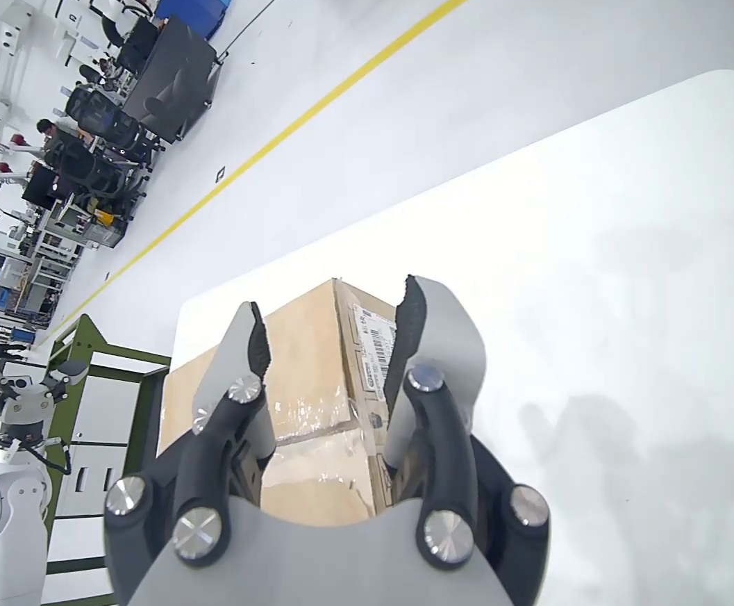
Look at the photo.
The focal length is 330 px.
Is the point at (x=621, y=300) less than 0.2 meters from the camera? nope
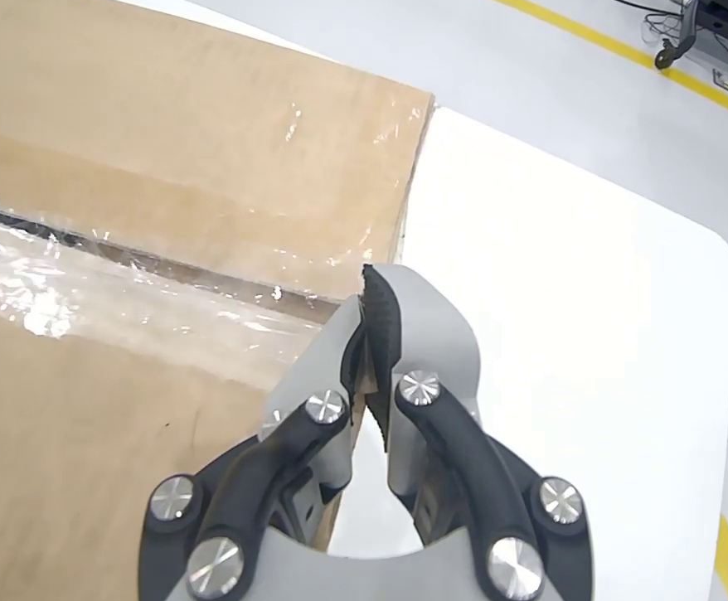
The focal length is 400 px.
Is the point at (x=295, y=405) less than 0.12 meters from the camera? yep
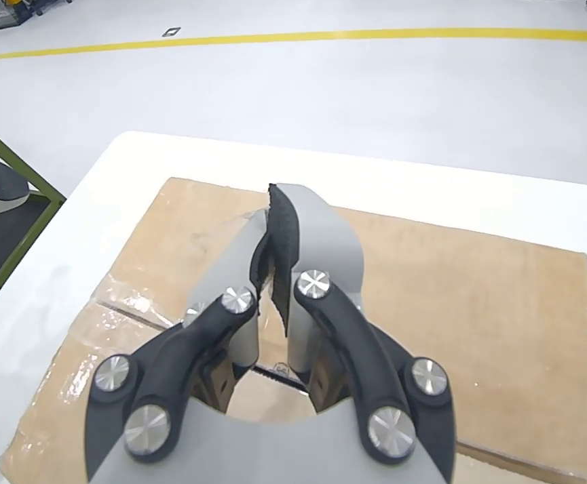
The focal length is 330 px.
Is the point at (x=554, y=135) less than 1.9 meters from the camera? yep
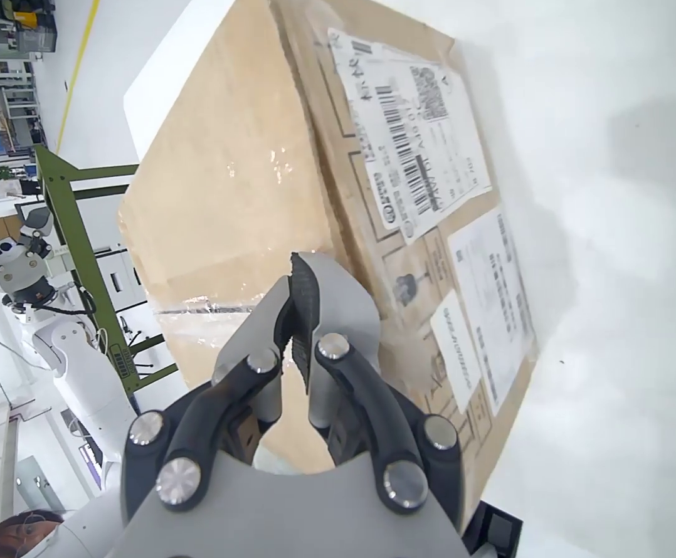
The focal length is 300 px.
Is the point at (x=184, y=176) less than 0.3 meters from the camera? yep
